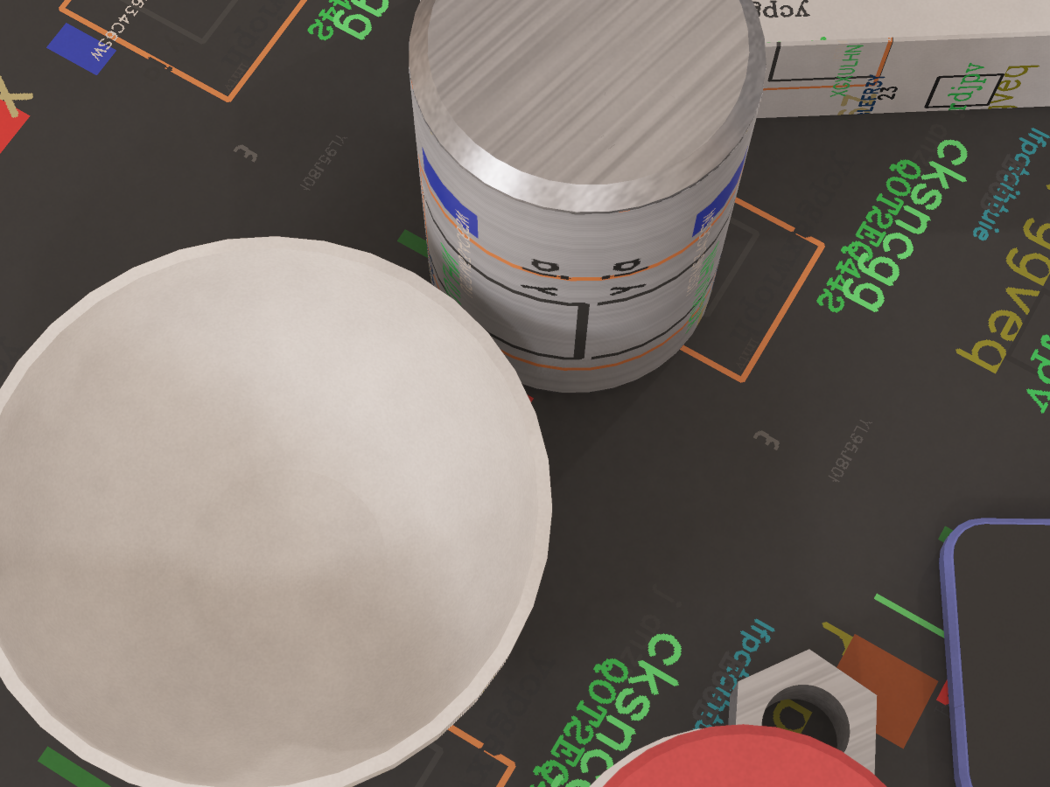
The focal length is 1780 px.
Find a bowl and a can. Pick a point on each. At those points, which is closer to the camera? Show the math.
Bowl: pixel (264, 518), depth ≈ 43.9 cm
Can: pixel (583, 171), depth ≈ 35.4 cm
Comparison: 35.4 < 43.9
Answer: can
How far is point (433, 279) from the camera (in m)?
0.45
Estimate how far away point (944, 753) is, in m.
0.42
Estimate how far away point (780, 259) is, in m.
0.47
